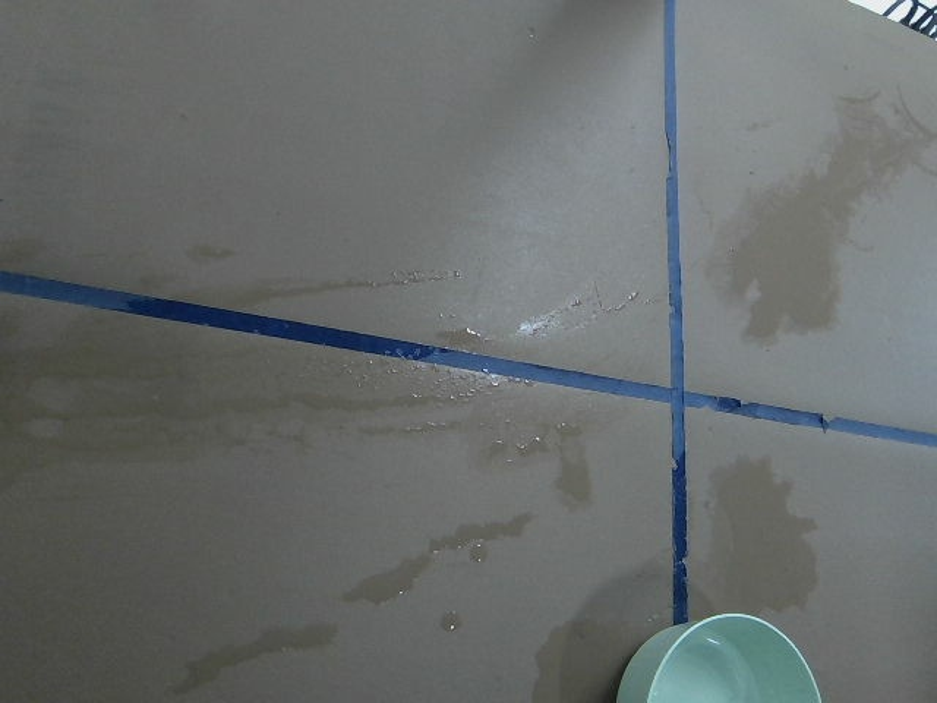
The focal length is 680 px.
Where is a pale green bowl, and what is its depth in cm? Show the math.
Location: (723, 658)
Opposite edges: (633, 658), (803, 658)
Span in the image = 803 - 633 = 170 px
True span ≈ 9.6 cm
Depth = focal length · true span / span in the image = 680 · 9.6 / 170 = 38.4 cm
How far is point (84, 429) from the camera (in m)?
0.315
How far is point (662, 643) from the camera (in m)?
0.365
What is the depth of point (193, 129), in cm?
36.7
